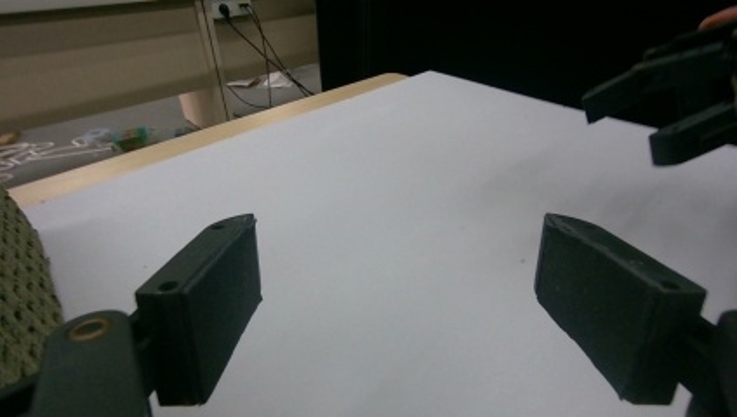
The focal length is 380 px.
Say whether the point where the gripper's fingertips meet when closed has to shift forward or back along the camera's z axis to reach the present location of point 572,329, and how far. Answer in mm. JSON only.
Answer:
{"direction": "back", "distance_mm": 28}

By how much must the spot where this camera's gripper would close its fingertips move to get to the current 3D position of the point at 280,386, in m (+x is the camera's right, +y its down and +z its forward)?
(-0.059, 0.093, 0.098)

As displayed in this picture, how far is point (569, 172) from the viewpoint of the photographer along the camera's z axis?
400mm

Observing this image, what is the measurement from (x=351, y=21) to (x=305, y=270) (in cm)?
123.9

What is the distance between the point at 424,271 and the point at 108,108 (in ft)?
4.77

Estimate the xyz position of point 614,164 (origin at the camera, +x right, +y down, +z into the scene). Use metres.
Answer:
(0.270, -0.049, 0.412)

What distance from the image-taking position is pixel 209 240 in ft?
0.27

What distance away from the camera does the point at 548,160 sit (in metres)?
0.42

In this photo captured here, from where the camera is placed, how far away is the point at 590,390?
0.21 metres

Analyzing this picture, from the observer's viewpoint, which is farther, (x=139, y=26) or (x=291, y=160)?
(x=139, y=26)

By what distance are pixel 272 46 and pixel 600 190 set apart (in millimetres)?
1440

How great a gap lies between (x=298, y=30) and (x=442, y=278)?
1.52 m

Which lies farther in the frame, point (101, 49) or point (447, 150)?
point (101, 49)

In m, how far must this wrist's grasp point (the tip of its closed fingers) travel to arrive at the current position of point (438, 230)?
0.22

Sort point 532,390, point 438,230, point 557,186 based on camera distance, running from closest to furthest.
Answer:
point 532,390
point 438,230
point 557,186

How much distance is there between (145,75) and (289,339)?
4.701 ft

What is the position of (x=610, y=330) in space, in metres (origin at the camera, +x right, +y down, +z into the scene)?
(0.048, 0.024, 0.074)

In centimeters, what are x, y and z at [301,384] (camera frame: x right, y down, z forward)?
(-3.8, 10.0, 21.3)

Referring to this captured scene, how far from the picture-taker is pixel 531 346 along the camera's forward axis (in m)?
0.23

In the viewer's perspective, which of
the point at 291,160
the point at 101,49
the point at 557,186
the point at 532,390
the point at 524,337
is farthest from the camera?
the point at 101,49

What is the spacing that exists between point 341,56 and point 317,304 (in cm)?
128.5

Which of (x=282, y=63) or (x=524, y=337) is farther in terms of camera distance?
(x=282, y=63)

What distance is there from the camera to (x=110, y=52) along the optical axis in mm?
1236

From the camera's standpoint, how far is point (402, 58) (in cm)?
128.9

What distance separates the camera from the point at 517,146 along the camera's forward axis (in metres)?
0.45

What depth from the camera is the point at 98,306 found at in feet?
0.85

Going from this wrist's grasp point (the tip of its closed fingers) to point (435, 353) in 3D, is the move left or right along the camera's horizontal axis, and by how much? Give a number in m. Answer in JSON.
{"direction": "right", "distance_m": 0.031}
